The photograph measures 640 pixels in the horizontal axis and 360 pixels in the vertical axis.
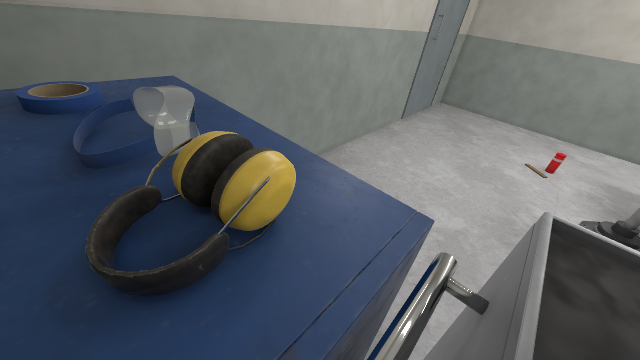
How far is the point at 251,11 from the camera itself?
127.2 cm

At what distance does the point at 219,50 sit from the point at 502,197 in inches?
89.94

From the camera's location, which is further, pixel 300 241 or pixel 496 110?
pixel 496 110

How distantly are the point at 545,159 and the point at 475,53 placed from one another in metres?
1.86

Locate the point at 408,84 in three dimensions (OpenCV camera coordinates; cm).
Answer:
(104.3, -112.5, 304.8)

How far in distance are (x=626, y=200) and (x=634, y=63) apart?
1719mm

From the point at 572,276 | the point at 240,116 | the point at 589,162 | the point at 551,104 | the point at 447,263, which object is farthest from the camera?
the point at 551,104

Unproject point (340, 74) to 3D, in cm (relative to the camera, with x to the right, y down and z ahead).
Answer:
(15.9, -82.0, 201.1)

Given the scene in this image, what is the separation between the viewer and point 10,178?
0.995 ft

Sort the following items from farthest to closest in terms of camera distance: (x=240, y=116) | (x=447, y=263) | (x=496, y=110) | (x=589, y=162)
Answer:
(x=496, y=110) → (x=589, y=162) → (x=240, y=116) → (x=447, y=263)

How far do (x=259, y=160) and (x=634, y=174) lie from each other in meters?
4.37

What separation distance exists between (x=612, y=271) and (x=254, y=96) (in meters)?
1.54

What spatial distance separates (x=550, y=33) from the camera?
3.21 m

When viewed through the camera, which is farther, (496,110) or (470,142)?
(496,110)

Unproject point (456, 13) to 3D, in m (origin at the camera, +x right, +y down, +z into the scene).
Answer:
(1.657, -2.021, 3.140)

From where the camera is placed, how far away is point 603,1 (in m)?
2.85

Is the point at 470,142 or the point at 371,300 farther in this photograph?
the point at 470,142

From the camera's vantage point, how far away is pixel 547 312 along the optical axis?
17.8 cm

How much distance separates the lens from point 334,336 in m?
0.20

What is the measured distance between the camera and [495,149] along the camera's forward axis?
2933 mm

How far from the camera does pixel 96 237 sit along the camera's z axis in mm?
213

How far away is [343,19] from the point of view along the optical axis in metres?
1.77

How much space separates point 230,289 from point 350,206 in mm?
176
